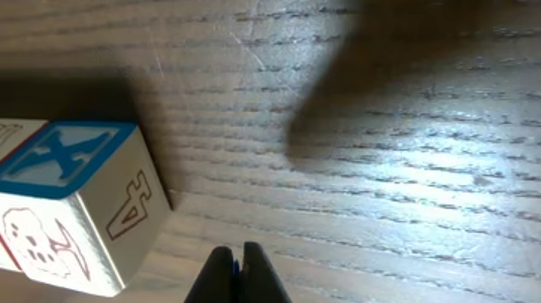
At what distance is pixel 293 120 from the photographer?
3.99 inches

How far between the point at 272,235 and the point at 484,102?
0.061 m

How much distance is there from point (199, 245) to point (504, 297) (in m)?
0.076

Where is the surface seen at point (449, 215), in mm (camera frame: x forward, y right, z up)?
(103, 36, -13)

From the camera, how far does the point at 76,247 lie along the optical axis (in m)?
0.109

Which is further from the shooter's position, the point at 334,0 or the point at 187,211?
the point at 187,211

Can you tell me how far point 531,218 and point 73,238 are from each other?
94 millimetres

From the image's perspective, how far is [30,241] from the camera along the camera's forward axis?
11.3 cm

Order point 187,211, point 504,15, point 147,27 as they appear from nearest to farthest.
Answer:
point 504,15, point 147,27, point 187,211

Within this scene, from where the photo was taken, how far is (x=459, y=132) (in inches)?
3.58

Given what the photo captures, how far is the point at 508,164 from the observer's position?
92mm

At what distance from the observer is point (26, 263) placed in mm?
121

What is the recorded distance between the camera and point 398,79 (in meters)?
0.088

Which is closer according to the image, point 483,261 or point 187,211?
point 483,261

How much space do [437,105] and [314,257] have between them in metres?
0.054

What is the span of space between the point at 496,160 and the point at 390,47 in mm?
29

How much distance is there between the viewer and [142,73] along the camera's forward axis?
0.107 metres

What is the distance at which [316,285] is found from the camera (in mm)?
132

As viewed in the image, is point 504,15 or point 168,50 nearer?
point 504,15

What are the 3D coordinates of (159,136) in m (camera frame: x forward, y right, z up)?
(0.118, -0.028, 0.004)

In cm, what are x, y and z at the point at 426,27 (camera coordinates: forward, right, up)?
(8.1, 2.6, 2.1)

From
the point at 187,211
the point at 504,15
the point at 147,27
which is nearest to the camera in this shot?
the point at 504,15
